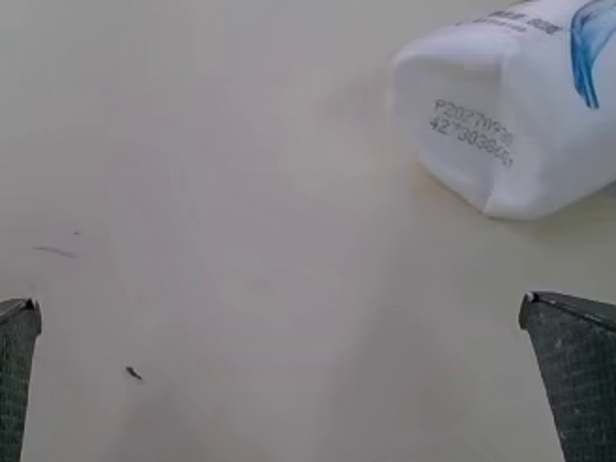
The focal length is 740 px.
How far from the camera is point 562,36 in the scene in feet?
0.494

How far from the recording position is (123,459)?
110 mm

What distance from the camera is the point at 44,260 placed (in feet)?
0.456

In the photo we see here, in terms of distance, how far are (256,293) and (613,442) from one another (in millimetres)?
70

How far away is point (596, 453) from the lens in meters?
0.086

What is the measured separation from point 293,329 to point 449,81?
6.1cm

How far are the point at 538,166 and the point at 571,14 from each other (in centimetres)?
3.1

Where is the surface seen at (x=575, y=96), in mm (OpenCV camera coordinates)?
(50, -25, 148)

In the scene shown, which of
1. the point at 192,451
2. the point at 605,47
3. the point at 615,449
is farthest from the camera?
the point at 605,47

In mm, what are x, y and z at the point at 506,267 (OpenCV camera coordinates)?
(37, 7, 147)

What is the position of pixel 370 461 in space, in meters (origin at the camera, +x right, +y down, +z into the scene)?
(0.010, 0.036, 0.116)

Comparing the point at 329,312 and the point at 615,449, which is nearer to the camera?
the point at 615,449

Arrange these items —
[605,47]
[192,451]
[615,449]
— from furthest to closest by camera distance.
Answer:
[605,47], [192,451], [615,449]

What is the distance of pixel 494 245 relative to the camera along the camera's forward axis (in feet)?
0.496

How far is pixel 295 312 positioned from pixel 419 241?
3.2cm

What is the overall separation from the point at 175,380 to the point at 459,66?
3.27 inches

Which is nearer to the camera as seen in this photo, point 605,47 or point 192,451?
point 192,451

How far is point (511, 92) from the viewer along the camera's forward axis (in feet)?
0.483

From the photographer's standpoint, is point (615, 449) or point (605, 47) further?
point (605, 47)

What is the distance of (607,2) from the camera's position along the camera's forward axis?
0.522 ft

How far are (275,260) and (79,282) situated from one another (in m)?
0.038

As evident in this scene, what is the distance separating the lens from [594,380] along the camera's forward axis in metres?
0.088

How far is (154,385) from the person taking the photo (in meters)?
0.121
